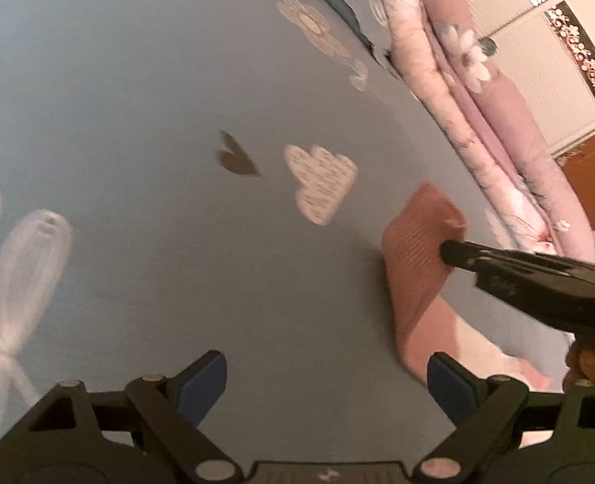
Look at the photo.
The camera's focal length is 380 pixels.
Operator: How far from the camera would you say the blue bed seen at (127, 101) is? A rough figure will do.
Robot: It's 9 in away.
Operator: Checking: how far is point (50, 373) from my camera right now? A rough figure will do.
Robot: The depth is 5 in.
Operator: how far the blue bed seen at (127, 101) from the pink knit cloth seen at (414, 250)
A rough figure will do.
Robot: It comes to 10 in.
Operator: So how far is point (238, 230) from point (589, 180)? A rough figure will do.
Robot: approx 115 in
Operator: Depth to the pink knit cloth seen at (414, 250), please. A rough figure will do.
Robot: It's about 12 in away.
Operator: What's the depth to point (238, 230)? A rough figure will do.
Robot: The camera is 10 in from point (238, 230).
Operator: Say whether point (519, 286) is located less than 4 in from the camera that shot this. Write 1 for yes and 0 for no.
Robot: 0
